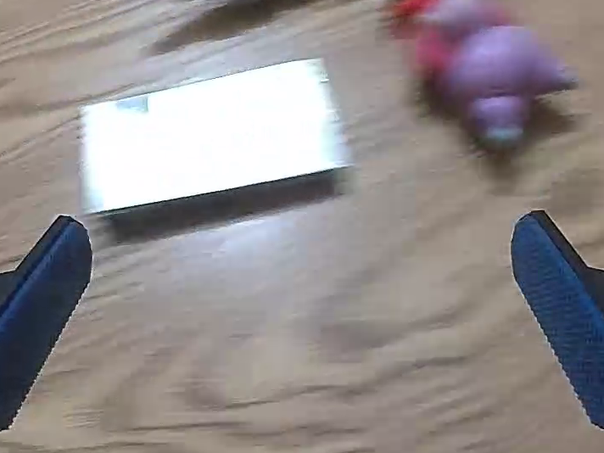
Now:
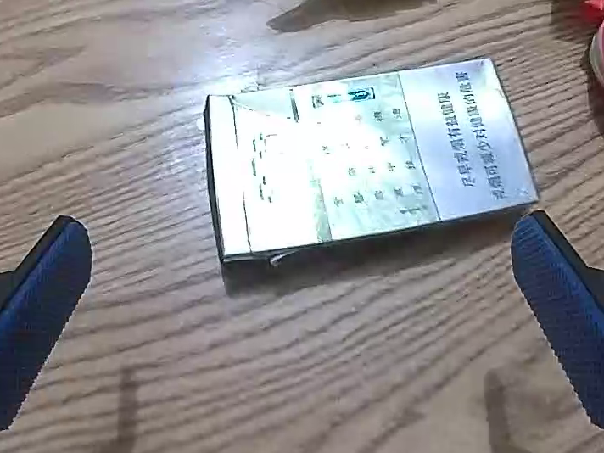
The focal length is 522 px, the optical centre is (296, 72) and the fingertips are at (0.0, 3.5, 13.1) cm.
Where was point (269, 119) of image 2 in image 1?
[129, 120]
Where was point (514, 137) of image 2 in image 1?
[325, 116]
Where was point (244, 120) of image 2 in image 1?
[112, 121]
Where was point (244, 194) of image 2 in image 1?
[111, 171]
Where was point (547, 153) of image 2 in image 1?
[368, 130]
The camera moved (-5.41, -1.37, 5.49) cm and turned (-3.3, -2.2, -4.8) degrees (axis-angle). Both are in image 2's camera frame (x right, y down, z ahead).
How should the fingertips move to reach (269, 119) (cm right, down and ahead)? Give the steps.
Match in image 1: (129, 120)
Lens distortion: small
Corrected for the turn = (129, 120) rotated by (3.3, 2.2, 4.8) degrees = (149, 76)
Parallax in x = 149 - 269 = -120 px
Pixels from centre = 149 - 296 = -147 px
Depth = (focal length · move right - pixels from centre · move ahead) / parallax = (522 · (-5.41) - (-147) · 5.49) / (-120) = (-2824.02 - (-807.03)) / (-120) = -2016.99 / (-120) = 16.8 cm
Right of the camera = (x - centre x) · depth / focal length = (269 - 296) · 16.8 / 522 = -0.9 cm
Down from the camera = (y - centre y) · depth / focal length = (119 - 72) · 16.8 / 522 = 1.5 cm
Offset = (right, down, depth) - fingertips = (-0.9, 1.5, 16.8) - (0.0, 3.5, 13.1) = (-0.9, -2.0, 3.7) cm
Between the fingers? no
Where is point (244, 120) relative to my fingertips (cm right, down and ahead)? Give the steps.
Match in image 1: (112, 121)
Lens distortion: too large to triangulate
Estimated depth ≈ 16.5 cm
Right of the camera = (x - centre x) · depth / focal length = (244 - 296) · 16.5 / 522 = -1.6 cm
Down from the camera = (y - centre y) · depth / focal length = (120 - 72) · 16.5 / 522 = 1.5 cm
Offset = (right, down, depth) - fingertips = (-1.6, 1.5, 16.5) - (0.0, 3.5, 13.1) = (-1.6, -2.0, 3.4) cm
Between the fingers? no
